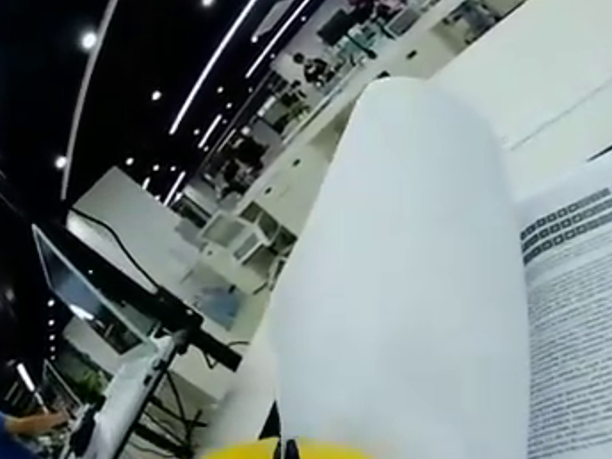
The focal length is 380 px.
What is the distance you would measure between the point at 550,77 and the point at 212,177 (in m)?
5.407

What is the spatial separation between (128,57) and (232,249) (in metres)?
2.478

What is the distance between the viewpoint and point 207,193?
550.3 cm

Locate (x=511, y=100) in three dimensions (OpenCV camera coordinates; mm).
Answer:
(274, -179, 430)

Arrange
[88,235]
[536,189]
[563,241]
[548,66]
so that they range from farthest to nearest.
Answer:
1. [88,235]
2. [548,66]
3. [536,189]
4. [563,241]

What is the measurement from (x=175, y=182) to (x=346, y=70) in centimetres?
308.1

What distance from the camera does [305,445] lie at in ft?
0.309

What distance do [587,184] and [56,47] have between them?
356.9 centimetres

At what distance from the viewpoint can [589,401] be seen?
125 millimetres

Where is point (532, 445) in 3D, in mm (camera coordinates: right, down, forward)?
(112, 98, 134)

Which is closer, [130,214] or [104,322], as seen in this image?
[104,322]

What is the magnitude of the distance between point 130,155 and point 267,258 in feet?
10.294

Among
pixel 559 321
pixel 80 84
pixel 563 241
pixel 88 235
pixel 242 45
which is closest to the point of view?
pixel 559 321

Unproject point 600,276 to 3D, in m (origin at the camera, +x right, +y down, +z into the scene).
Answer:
(0.169, 0.020, 0.166)

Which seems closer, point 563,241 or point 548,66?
point 563,241

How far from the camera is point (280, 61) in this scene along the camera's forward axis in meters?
5.600

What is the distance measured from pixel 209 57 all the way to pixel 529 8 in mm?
5040

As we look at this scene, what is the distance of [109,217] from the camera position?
4.287 meters

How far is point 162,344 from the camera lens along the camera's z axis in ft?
1.506

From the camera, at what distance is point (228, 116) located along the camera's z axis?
5711 mm

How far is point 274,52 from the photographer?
5.745 meters

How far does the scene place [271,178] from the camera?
2967 millimetres

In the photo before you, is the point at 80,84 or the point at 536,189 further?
the point at 80,84
